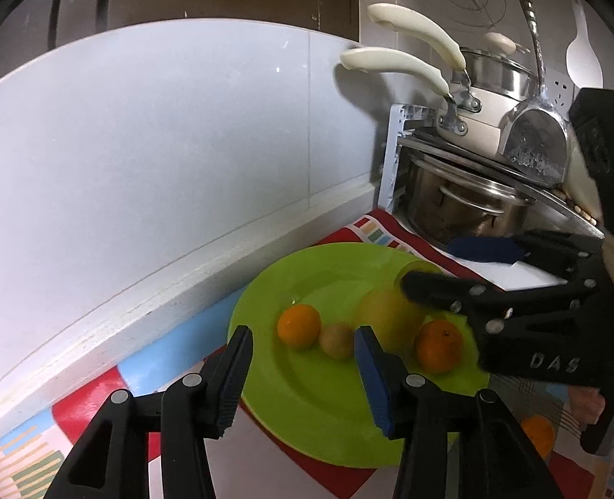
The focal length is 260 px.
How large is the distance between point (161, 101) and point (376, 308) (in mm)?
203

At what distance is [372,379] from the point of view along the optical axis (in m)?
0.084

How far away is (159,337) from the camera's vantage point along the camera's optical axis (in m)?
0.181

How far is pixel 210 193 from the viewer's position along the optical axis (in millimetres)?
194

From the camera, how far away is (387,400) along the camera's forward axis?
0.223 feet

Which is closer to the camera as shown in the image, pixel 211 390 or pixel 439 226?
pixel 211 390

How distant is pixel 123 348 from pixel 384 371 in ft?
0.637

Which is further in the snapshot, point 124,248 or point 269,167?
point 269,167

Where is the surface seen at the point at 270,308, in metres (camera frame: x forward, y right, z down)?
(0.213, -0.031, 0.050)

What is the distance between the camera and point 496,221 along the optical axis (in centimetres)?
25.0

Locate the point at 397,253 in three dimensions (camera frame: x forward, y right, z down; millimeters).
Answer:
(272, 100, 3)

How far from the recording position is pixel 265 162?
0.222m

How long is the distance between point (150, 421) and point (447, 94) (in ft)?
1.210

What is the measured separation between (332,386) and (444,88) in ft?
1.060

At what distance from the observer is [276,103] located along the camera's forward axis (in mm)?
199

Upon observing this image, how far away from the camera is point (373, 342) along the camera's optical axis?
9.8 cm

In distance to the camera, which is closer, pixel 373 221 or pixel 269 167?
pixel 269 167

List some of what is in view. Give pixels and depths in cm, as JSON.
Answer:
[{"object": "small brown fruit", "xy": [337, 340], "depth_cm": 17.6}, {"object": "green plate", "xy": [307, 396], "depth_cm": 15.8}, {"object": "large yellow-green fruit", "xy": [384, 310], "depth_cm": 16.5}, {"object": "white tiled wall", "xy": [139, 148], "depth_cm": 13.4}]
